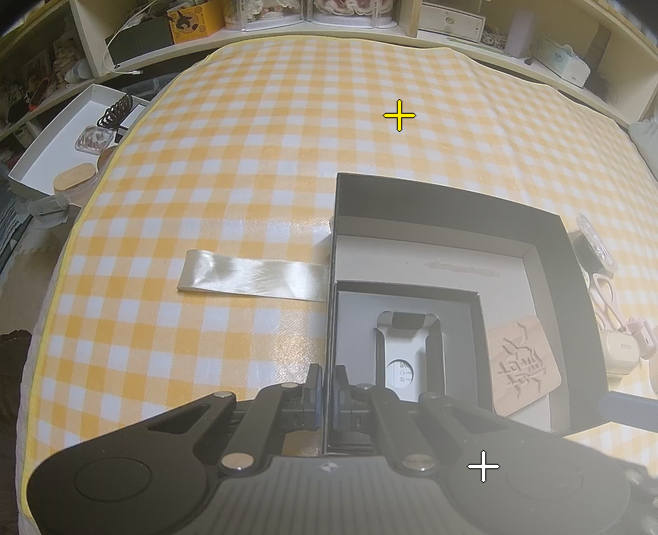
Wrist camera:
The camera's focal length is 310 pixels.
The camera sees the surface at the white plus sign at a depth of 0.052 m.
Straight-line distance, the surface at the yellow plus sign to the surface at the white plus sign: 0.390 m.
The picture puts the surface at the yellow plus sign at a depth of 0.329 m.
